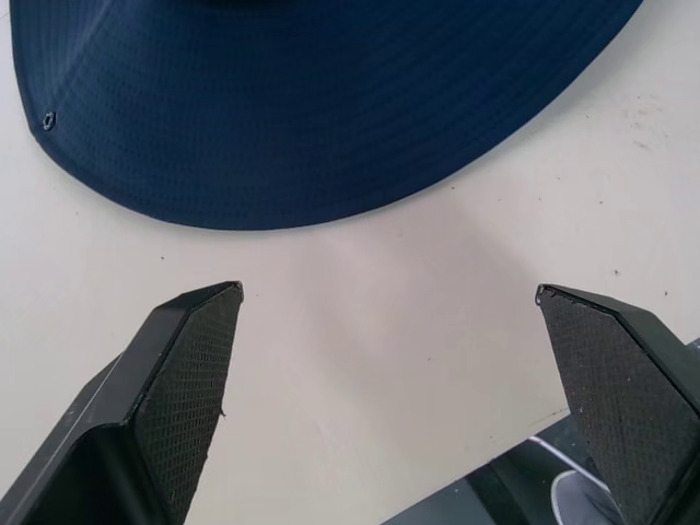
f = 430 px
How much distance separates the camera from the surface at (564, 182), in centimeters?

Estimated at 16.3 cm.

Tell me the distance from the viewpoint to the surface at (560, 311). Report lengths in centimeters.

That's 9.4 cm.

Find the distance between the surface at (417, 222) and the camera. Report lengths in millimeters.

171 mm from the camera.

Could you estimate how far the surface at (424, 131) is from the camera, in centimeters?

17.4 cm, roughly.

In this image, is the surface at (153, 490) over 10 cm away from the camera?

no

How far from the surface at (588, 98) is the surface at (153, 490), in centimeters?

Estimated: 18.7 cm.

